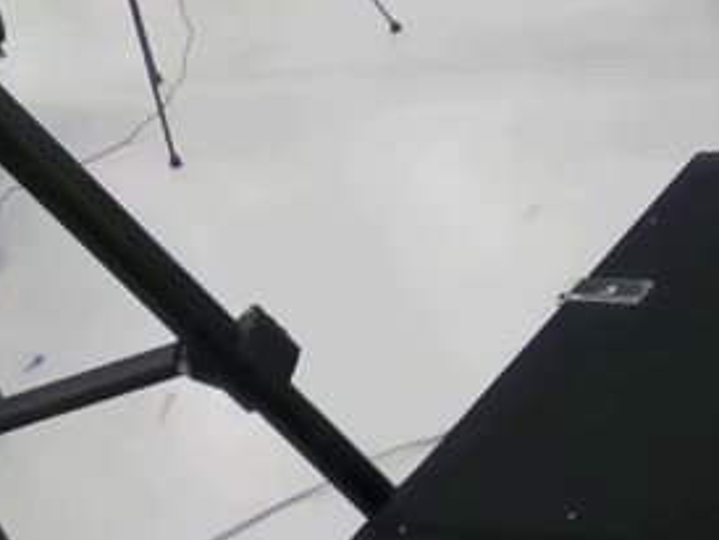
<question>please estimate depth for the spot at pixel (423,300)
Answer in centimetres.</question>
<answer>251.7</answer>
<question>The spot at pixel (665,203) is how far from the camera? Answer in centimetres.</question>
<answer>86.5</answer>
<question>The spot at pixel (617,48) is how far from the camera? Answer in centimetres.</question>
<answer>320.0</answer>
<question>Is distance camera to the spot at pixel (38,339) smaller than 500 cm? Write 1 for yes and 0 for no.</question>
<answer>1</answer>
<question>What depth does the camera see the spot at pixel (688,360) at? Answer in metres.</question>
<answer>0.720</answer>
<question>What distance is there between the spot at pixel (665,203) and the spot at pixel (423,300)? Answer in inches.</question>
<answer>65.2</answer>
